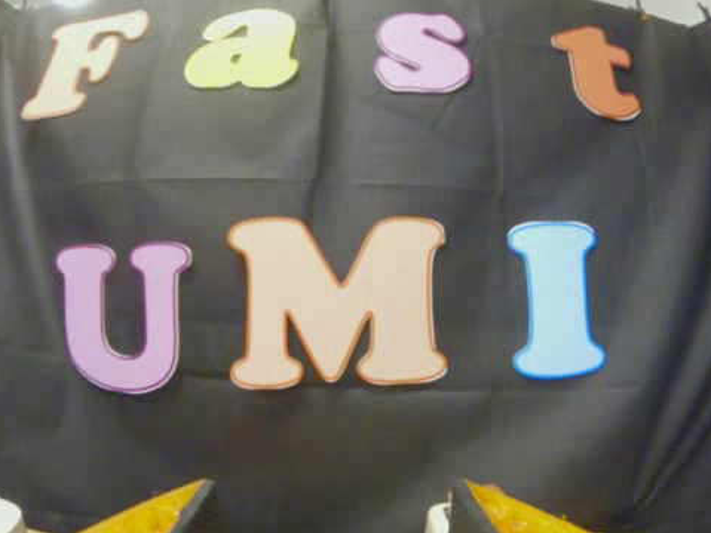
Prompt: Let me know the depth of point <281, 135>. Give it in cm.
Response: 88.6cm

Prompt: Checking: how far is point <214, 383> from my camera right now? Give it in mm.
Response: 796mm

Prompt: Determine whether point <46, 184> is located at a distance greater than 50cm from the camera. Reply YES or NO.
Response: YES

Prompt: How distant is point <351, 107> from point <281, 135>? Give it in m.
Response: 0.160m

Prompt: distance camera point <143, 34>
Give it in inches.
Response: 35.8in

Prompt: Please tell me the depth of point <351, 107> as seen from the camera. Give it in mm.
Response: 926mm

